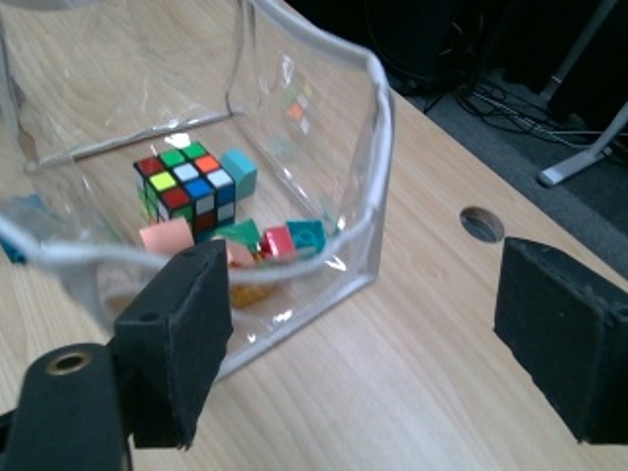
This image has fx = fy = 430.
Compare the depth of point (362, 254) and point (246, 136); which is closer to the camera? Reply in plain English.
Looking at point (362, 254) and point (246, 136), the camera sits closer to point (362, 254).
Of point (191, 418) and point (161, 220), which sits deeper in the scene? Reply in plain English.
Between point (191, 418) and point (161, 220), the one lying at greater depth is point (161, 220).
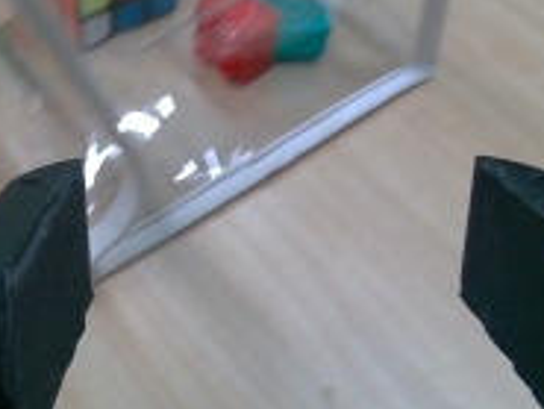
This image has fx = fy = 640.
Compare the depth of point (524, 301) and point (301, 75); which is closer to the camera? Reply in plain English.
Looking at point (524, 301) and point (301, 75), the camera sits closer to point (524, 301).
